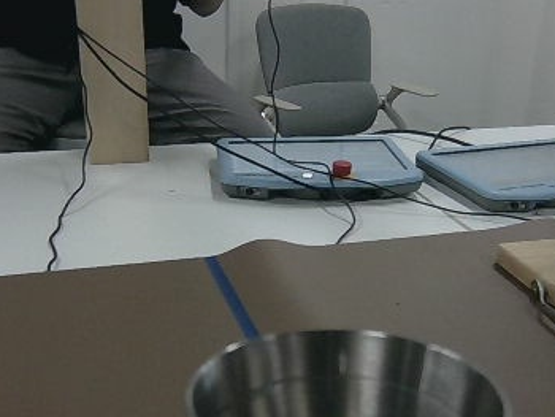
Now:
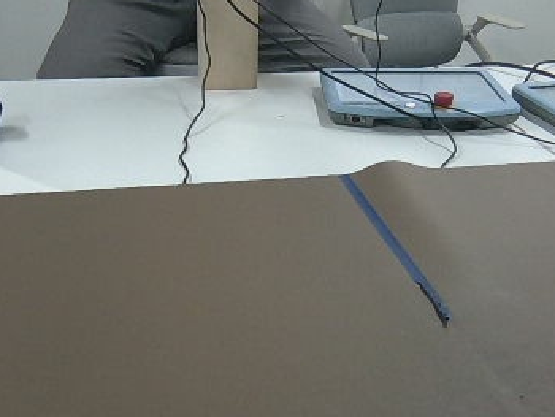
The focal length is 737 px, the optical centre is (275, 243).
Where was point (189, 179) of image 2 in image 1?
[55, 264]
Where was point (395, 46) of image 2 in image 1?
[309, 116]
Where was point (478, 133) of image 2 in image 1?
[379, 203]
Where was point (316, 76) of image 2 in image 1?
[211, 148]
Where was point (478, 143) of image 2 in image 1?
[379, 214]
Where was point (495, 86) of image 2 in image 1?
[397, 153]
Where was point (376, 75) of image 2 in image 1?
[273, 145]
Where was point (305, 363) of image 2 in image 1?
out of view
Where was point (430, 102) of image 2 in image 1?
[328, 172]
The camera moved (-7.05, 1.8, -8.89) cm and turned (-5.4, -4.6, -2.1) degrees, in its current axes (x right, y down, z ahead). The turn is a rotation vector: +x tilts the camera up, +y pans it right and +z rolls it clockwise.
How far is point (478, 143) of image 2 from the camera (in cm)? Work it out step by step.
Same point in image 1: (379, 214)
Lens distortion: small
Corrected for the turn = (379, 214) rotated by (5.4, 4.6, 2.1) degrees = (444, 148)
Disparity in x = 444 - 478 = -34 px
Pixels from centre = 444 - 275 = 169 px
Depth = (focal length * move right - pixels from centre * move ahead) / disparity = (737 * (-7.05) - 169 * (-8.89)) / (-34) = (-5195.85 - (-1502.41)) / (-34) = -3693.44 / (-34) = 108.6 cm
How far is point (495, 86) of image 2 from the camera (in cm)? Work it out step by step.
Same point in image 1: (397, 153)
Lens distortion: small
Corrected for the turn = (397, 153) rotated by (5.4, 4.6, 2.1) degrees = (466, 85)
Disparity in x = 466 - 495 = -29 px
Pixels from centre = 466 - 275 = 191 px
Depth = (focal length * move right - pixels from centre * move ahead) / disparity = (737 * (-7.05) - 191 * (-8.89)) / (-29) = (-5195.85 - (-1697.99)) / (-29) = -3497.86 / (-29) = 120.6 cm
